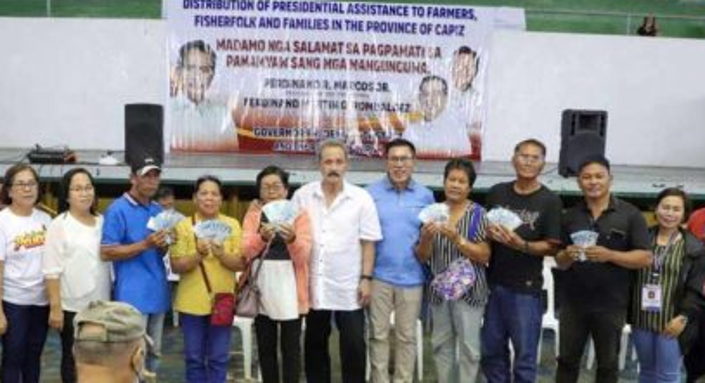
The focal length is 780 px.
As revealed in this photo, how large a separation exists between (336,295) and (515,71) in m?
6.66

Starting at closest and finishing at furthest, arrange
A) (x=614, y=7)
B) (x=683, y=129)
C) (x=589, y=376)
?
(x=589, y=376) < (x=683, y=129) < (x=614, y=7)

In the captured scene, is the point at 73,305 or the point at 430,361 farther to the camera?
the point at 430,361

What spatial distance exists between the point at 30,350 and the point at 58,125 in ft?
21.3

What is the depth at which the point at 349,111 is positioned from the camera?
9.17m

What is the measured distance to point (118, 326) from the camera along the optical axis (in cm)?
204

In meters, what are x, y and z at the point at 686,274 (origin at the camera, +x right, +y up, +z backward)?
(1.74, -0.44, -4.11)

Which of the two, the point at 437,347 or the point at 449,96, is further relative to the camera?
the point at 449,96

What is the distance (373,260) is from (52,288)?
1747mm

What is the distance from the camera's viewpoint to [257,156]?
8.88 metres

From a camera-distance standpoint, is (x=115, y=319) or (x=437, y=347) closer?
(x=115, y=319)

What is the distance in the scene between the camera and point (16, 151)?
30.7 ft

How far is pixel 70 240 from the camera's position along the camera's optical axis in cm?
407

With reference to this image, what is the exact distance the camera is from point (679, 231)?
4.21 metres

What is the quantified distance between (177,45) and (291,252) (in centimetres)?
510

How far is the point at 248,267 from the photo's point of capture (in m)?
4.31

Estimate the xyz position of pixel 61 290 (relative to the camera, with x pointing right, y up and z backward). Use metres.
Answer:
(-1.54, -0.52, -4.08)

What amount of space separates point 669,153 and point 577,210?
7178 mm

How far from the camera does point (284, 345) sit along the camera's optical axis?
435 cm

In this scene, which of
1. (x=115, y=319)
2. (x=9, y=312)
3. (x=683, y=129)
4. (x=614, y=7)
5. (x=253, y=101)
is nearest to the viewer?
(x=115, y=319)

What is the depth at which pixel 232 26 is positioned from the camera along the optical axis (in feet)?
29.0

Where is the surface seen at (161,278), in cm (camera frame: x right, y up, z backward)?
(-105, -48, -425)

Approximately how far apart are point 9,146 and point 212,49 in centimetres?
326
